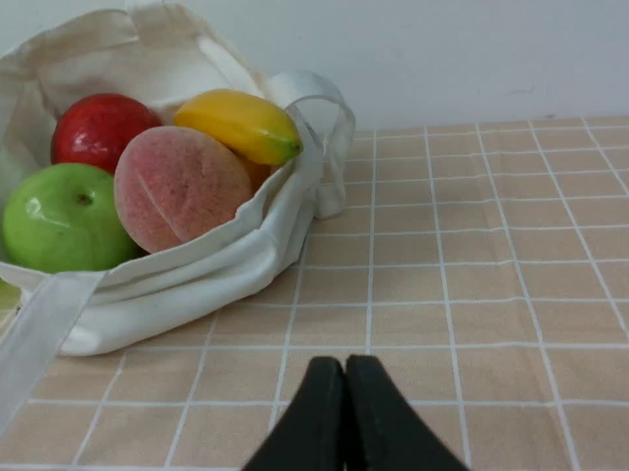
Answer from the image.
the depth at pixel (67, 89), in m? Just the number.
0.405
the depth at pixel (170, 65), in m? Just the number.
0.421
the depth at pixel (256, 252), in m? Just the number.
0.352
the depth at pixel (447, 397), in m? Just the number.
0.320
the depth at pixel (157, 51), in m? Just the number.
0.410
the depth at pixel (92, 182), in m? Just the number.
0.363
